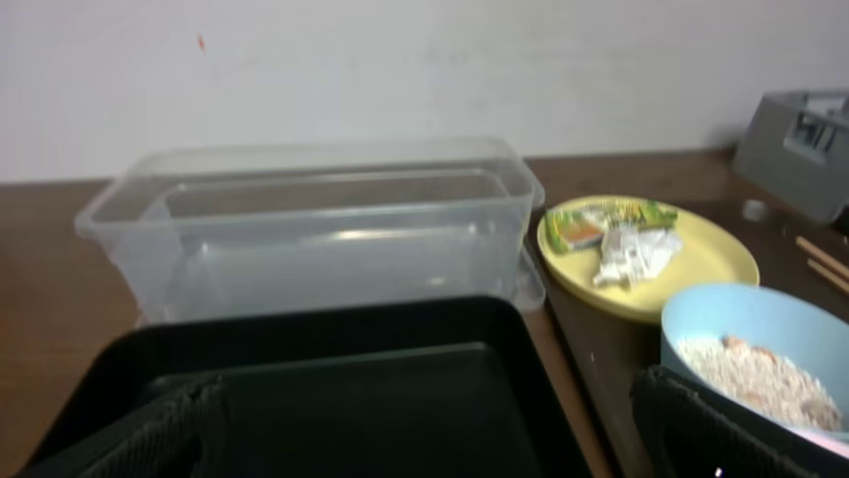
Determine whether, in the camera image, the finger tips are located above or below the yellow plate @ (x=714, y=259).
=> Below
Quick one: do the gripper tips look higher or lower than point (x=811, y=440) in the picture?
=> Higher
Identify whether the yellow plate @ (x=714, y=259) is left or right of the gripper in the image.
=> Right
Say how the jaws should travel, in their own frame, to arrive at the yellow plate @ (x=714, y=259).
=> Right 10.5 inches, then down 4.7 inches, then forward 11.0 inches
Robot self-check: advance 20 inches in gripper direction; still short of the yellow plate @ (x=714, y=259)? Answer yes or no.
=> No
